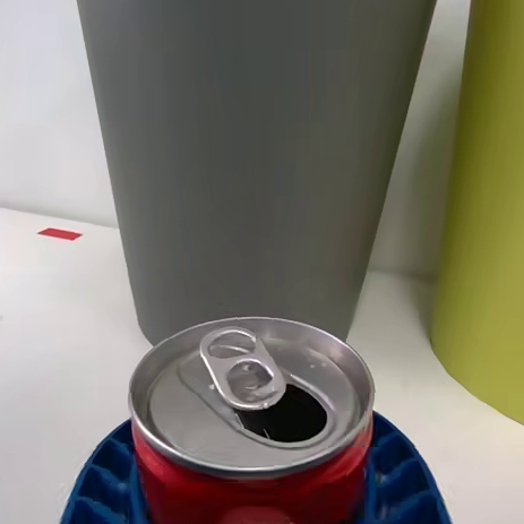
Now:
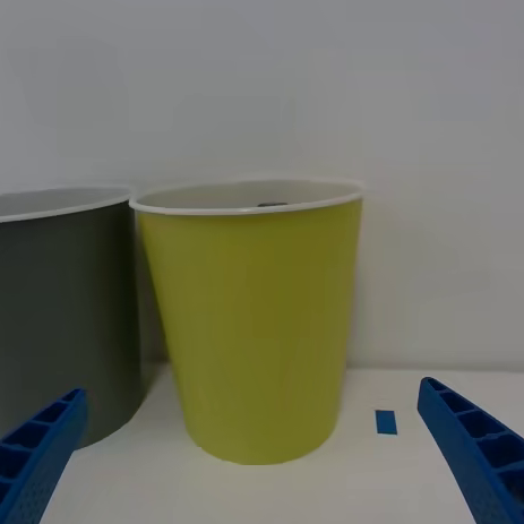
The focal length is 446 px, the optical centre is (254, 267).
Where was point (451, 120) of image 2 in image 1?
out of view
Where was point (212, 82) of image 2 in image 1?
out of view
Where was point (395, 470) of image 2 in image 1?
out of view
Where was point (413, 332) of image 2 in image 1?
out of view
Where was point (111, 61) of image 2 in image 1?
out of view
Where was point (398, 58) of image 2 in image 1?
out of view
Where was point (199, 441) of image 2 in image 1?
[488, 393]
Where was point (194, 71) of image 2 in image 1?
out of view
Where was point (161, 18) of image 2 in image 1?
out of view
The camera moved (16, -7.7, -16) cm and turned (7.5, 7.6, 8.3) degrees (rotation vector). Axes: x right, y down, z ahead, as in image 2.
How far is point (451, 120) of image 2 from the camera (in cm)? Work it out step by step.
In image 1: out of view, so can't triangulate
Depth ≈ 43.9 cm
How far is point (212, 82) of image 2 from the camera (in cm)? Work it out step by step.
In image 1: out of view, so can't triangulate
Depth ≈ 45.6 cm
